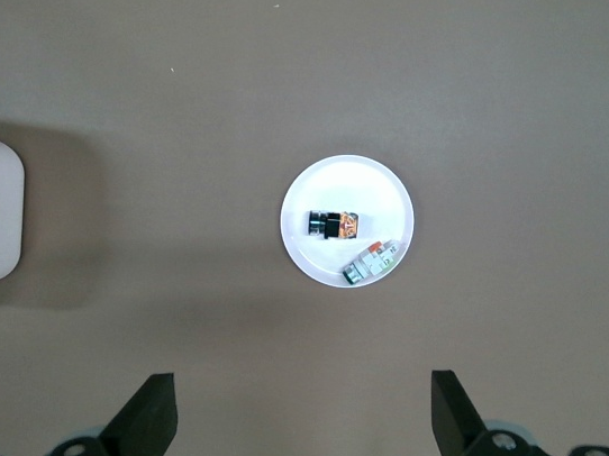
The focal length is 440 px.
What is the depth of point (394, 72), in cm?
60.0
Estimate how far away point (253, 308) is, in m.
0.632
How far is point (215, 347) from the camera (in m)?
0.637
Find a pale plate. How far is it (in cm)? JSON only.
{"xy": [350, 183], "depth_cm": 61.3}
